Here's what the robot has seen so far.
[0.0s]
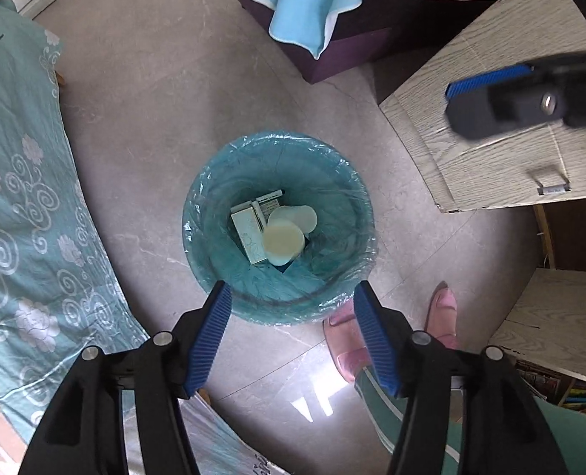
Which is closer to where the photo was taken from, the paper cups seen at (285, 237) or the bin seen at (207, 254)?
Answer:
The bin.
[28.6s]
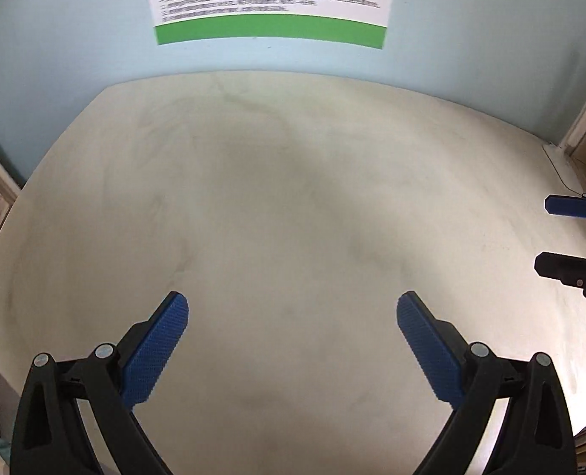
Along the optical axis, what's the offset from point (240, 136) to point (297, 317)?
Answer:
-11.7 centimeters.
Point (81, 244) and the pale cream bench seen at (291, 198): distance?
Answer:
27.6 centimeters.
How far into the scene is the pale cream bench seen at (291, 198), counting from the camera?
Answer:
29.0 centimeters.
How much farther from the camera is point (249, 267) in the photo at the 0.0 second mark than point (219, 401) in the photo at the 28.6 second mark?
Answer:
30.6 centimeters.
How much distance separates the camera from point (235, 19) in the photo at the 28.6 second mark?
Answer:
36.4 centimeters.
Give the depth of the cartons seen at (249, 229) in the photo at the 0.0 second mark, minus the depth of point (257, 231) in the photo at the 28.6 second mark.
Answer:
23.7 centimeters.
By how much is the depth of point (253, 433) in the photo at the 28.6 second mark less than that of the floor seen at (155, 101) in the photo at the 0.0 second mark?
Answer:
33.4 centimeters.
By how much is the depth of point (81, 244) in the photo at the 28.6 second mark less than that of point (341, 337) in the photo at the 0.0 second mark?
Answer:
29.9 centimeters.
